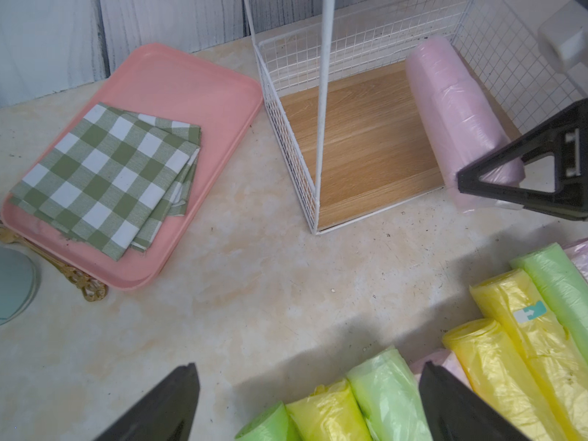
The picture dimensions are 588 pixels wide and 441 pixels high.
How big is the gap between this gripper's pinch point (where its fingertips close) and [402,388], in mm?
141

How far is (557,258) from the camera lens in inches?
8.63

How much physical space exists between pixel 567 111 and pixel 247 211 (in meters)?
0.278

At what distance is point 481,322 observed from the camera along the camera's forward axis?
0.725 feet

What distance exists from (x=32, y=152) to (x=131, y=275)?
0.742ft

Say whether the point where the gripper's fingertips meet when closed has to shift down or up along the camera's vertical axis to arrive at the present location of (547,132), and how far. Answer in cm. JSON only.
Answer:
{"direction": "up", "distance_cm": 11.0}

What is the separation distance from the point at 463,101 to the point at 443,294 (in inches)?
6.93

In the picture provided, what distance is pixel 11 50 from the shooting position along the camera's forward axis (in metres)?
0.344

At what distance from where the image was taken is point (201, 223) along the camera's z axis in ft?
0.977

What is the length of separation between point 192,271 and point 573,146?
33.0 cm

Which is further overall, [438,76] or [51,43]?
[51,43]

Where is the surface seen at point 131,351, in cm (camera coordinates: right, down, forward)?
(-16.5, 12.5, 25.2)

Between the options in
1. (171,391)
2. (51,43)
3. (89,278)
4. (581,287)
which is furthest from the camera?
(51,43)

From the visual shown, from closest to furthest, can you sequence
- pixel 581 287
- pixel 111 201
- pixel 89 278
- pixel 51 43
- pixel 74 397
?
1. pixel 581 287
2. pixel 74 397
3. pixel 89 278
4. pixel 111 201
5. pixel 51 43

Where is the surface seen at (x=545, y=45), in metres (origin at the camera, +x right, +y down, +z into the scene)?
(0.173, -0.113, 0.170)

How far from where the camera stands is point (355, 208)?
0.283 metres

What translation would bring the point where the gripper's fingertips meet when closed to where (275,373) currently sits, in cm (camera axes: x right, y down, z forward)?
(-2.2, 8.7, 14.6)

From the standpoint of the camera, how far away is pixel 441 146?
0.725 ft

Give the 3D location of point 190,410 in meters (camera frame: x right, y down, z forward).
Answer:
(-0.037, 0.063, 0.086)

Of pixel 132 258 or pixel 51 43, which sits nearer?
pixel 132 258

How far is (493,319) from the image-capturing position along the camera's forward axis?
0.220 meters

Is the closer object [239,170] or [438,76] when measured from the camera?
[438,76]

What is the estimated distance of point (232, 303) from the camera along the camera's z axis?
0.865ft

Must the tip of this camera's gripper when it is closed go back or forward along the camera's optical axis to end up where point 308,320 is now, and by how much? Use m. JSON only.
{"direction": "forward", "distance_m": 0.161}

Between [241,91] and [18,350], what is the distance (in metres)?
0.374

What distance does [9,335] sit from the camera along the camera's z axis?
0.262 metres

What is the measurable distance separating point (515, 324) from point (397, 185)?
0.166 m
